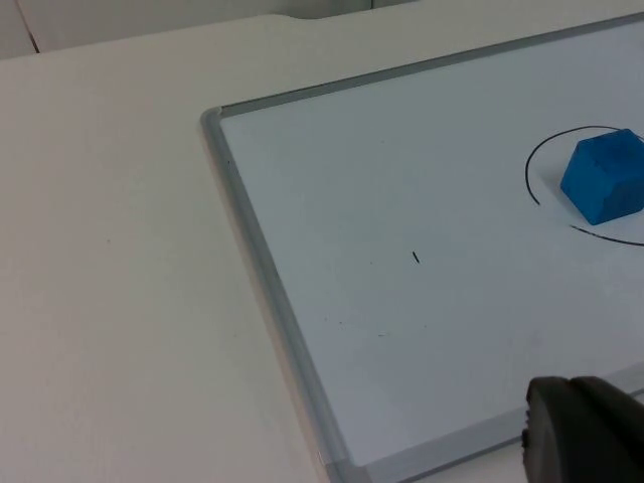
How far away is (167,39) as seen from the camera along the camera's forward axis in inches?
27.27

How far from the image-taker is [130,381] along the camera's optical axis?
41.7cm

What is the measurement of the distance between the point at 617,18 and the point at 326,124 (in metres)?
0.380

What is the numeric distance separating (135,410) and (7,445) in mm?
78

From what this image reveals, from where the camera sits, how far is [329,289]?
46.4 centimetres

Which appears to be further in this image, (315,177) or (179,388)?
(315,177)

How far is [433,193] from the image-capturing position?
1.735ft

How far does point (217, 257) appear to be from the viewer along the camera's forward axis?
19.19 inches

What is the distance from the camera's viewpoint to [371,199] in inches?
20.65

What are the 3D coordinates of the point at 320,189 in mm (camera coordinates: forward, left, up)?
(534, 5, 55)

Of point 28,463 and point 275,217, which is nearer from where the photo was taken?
point 28,463

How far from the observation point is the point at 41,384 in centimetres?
41.5

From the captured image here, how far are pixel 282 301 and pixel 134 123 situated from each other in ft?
0.854

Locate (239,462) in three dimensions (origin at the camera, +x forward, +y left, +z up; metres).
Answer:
(0.381, 0.053, -0.129)

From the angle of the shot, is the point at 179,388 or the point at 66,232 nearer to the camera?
the point at 179,388

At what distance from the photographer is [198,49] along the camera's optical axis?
2.230 ft

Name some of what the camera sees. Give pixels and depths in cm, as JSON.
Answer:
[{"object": "blue cube", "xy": [604, 176], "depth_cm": 47.5}]

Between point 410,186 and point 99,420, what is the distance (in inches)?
12.01
